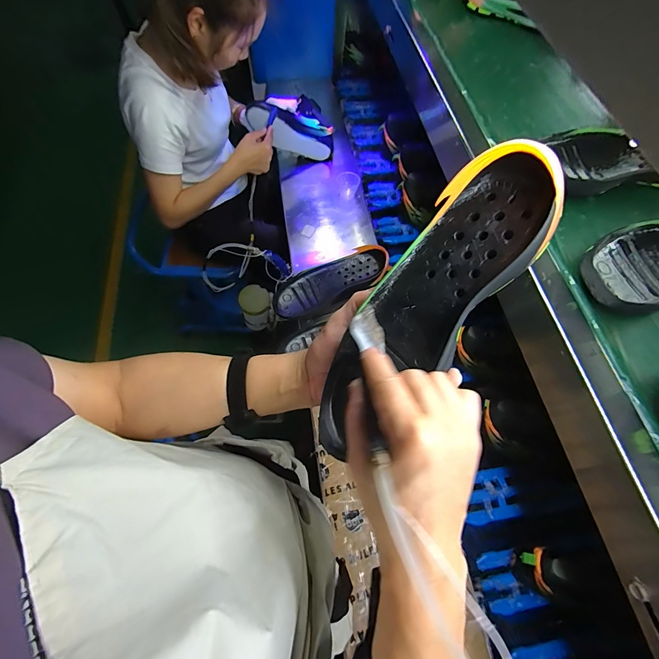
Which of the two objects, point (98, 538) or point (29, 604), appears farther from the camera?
point (98, 538)

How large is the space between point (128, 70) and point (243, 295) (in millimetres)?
516

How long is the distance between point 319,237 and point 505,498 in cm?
76.8

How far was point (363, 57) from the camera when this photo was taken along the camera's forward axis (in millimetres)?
1332

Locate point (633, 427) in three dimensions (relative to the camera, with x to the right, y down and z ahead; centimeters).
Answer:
(32.6, 10.5, 37.3)

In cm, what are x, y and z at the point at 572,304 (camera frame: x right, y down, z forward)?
(30.3, -3.1, 43.3)

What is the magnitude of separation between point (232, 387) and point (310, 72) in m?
1.405

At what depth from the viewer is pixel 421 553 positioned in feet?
0.679

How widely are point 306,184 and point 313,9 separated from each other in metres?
0.615

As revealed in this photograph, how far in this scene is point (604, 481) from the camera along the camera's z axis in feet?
2.298

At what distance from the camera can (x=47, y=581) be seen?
0.167m

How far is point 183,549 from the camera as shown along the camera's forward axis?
9.12 inches

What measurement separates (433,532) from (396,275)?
207 millimetres

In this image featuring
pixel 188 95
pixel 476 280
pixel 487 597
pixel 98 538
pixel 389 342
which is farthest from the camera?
pixel 188 95

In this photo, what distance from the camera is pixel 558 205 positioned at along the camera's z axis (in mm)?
251

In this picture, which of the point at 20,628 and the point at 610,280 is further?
the point at 610,280

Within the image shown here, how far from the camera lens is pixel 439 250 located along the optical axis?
1.014ft

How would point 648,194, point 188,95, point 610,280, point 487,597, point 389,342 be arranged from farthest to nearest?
point 188,95 > point 487,597 > point 648,194 > point 610,280 > point 389,342

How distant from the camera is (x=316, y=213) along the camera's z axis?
3.331 feet

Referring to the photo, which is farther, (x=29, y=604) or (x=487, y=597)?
(x=487, y=597)

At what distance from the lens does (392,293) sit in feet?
1.068

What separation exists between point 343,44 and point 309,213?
30.31 inches

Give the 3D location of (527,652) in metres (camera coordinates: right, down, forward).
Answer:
(0.365, 0.597, 0.642)
